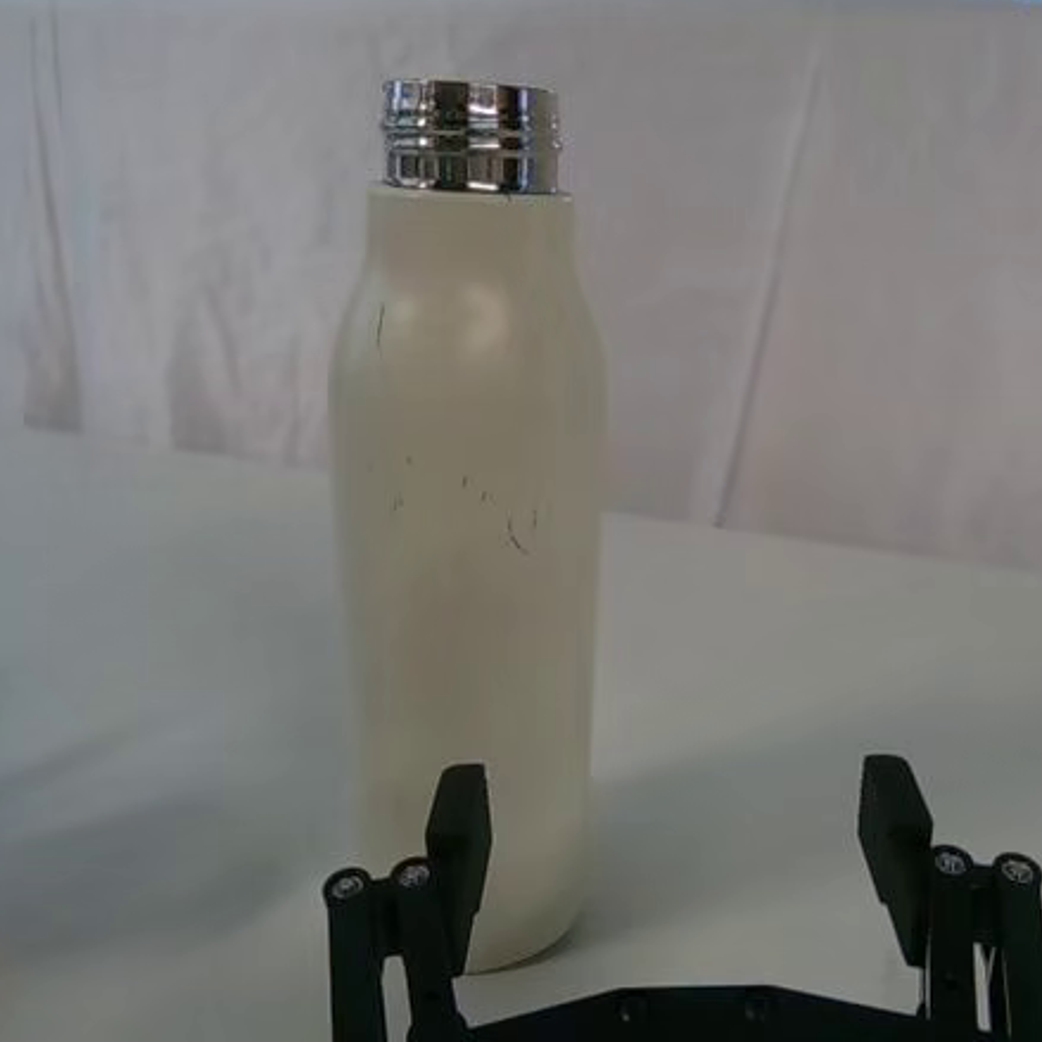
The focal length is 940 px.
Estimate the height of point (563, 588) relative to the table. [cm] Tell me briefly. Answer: Its height is 11.4 centimetres.
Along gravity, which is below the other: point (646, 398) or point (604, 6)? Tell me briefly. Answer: It's point (646, 398).
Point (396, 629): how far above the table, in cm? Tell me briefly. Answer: Its height is 10.6 centimetres.
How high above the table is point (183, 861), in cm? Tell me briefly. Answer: Its height is 0.0 centimetres.
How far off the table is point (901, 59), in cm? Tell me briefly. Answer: Its height is 27.5 centimetres.
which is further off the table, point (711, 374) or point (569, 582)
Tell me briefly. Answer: Point (569, 582) is higher.
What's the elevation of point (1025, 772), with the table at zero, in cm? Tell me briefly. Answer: Its height is 0.0 centimetres.
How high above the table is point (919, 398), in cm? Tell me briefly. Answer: It's 8.4 centimetres up.
